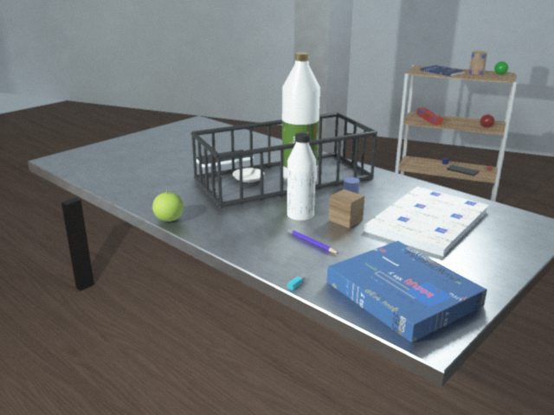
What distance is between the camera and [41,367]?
2035 millimetres

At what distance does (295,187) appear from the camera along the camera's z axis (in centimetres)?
119.7

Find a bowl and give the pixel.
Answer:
[248,175]

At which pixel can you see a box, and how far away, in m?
(406, 289), 0.925 m

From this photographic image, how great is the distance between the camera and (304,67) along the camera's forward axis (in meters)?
1.306

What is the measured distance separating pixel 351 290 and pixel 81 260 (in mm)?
1769

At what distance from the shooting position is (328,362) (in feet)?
6.780

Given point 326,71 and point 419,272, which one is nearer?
point 419,272

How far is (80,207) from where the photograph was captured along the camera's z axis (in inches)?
92.56

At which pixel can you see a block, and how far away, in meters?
[346,208], 1.180 meters

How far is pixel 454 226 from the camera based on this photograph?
116.4 cm

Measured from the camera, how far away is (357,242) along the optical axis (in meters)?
1.137

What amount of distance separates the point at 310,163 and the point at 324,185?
8.15 inches

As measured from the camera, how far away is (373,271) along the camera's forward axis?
3.193ft

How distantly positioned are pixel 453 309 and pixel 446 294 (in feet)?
0.105

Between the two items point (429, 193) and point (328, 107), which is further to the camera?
point (328, 107)

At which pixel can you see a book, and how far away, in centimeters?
(428,220), 118.9 centimeters

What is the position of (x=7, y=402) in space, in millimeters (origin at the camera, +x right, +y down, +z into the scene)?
(-892, 645, 1883)

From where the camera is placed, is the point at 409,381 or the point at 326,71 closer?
the point at 409,381

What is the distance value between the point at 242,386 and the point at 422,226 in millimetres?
1062

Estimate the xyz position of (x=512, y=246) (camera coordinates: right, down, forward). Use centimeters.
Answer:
(46.4, 7.8, 112.4)
